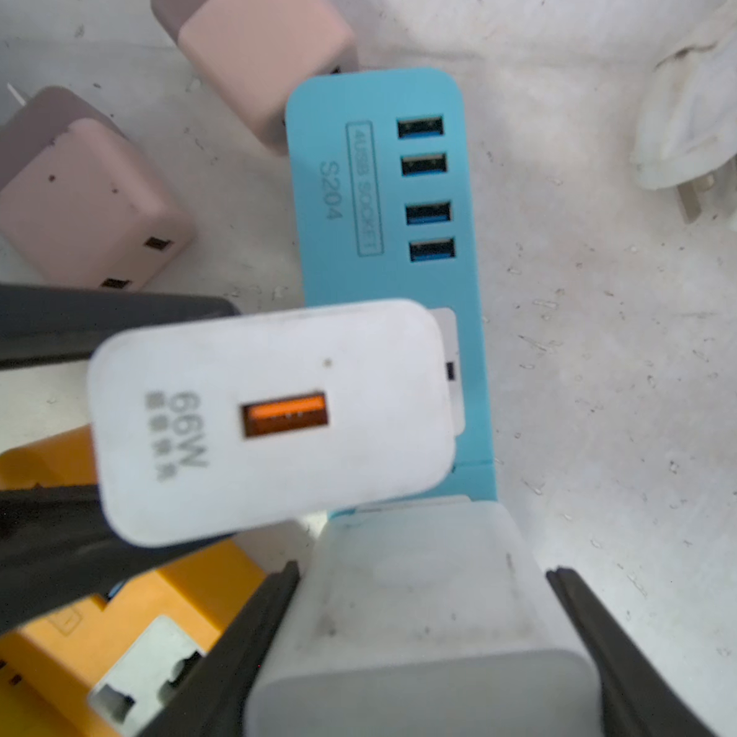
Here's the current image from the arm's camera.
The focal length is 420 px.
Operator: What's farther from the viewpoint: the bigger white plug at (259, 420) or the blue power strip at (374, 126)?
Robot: blue power strip
